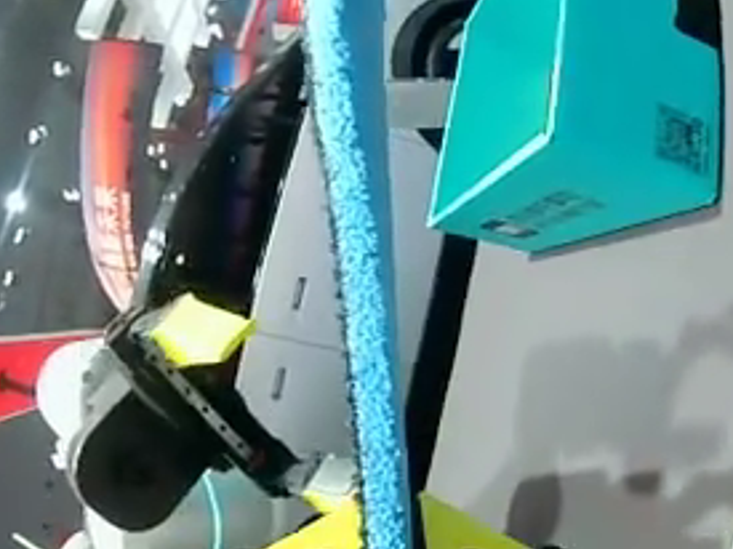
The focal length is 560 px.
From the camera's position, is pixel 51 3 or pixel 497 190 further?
pixel 51 3

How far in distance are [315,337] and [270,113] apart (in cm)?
111.0

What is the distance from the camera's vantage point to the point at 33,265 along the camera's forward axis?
17.380 ft

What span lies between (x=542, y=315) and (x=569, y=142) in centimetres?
32.6

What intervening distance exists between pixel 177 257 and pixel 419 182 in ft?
4.07

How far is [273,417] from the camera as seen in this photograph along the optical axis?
101.41 inches

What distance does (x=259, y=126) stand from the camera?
105.18 inches

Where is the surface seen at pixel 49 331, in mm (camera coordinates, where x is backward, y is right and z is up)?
(-5343, -3389, -579)

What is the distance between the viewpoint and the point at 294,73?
2686mm

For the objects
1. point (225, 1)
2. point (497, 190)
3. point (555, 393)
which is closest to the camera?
point (497, 190)

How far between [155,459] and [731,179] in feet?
1.34

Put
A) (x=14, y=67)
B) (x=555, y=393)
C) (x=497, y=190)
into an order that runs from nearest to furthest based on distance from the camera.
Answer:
(x=497, y=190), (x=555, y=393), (x=14, y=67)

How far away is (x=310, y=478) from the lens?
0.886 feet

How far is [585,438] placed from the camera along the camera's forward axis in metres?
0.46

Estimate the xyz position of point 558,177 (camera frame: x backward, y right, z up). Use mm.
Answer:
(-388, 138, 71)

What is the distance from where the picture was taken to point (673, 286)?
15.04 inches

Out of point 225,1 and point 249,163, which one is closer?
point 249,163

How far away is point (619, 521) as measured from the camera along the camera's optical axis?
0.37 m

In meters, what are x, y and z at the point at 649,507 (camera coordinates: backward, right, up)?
(-0.340, 0.199, -0.165)

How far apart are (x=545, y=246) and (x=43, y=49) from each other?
20.524 feet

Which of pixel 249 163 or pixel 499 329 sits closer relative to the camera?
pixel 499 329

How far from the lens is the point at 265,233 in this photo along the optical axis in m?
2.78

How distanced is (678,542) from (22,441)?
6.35 m
